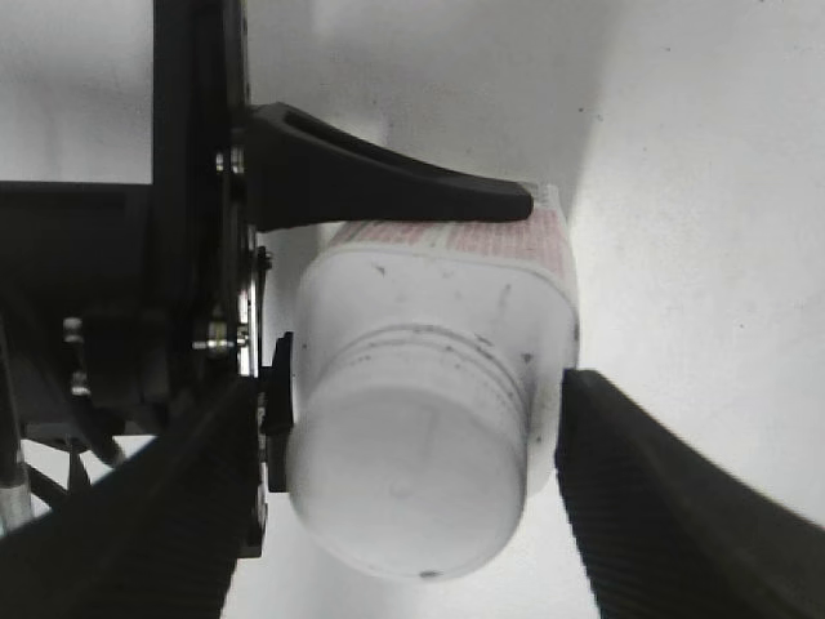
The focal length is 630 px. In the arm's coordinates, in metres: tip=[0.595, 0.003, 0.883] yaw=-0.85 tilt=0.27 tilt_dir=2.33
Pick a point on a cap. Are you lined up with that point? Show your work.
Cap: at (414, 484)
Spot straight below the gripper: (409, 419)
Gap right in the image ≈ 0.006 m
Gap up in the image ≈ 0.005 m (as if seen from straight overhead; perspective puts the point's pixel below the landing spot)
Image right, in the arm's axes = (cos(yaw), sin(yaw)) = (cos(-0.85), sin(-0.85)) = (0.660, -0.751)
Image up, in the arm's axes = (-sin(yaw), cos(yaw)) = (0.751, 0.660)
Move = gap right * image right + gap up * image up = 0.006 * (0.660, -0.751) + 0.005 * (0.751, 0.660) = (0.008, -0.001) m
Target = tip + move = (0.595, 0.003) + (0.008, -0.001) = (0.603, 0.002) m
Distance to move = sqrt(0.008^2 + (-0.001)^2) = 0.008 m
Lined up (within 0.02 m)? 0.008 < 0.02, so yes
